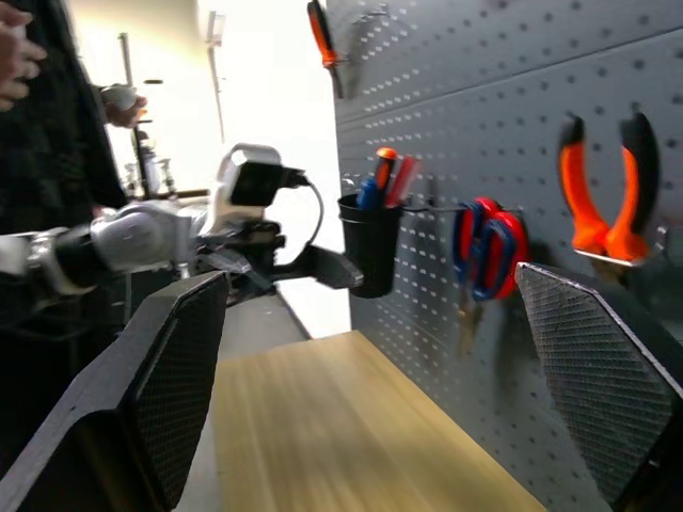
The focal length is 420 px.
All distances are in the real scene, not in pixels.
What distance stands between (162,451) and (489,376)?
0.420 meters

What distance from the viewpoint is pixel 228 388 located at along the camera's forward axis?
0.649m

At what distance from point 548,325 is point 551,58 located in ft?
0.897

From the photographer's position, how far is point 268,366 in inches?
28.15

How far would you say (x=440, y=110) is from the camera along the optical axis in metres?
0.425

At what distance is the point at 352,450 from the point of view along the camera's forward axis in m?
0.490

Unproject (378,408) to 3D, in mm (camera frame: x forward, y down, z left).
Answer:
(568, 205, -56)

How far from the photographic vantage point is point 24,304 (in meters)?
0.416

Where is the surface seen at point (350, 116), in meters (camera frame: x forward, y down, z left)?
(0.662, -0.219, -0.022)

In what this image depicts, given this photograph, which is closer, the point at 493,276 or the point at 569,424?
the point at 569,424

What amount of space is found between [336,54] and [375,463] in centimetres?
57.7

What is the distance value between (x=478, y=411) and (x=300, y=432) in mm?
218

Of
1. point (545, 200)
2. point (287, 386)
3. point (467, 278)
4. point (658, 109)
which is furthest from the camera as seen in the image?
point (287, 386)

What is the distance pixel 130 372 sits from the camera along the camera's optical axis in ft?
0.202

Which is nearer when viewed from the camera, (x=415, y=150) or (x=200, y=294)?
(x=200, y=294)

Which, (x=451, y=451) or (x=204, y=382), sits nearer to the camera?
(x=204, y=382)

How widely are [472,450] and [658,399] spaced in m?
0.466

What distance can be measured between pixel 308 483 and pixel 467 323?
0.239 m

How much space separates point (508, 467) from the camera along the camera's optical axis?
1.410ft

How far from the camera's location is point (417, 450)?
480 mm

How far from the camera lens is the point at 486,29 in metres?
0.346

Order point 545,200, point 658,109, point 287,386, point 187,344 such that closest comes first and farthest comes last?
point 187,344, point 658,109, point 545,200, point 287,386

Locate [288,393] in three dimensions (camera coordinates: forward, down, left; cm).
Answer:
(62.5, 20.3, 7.1)
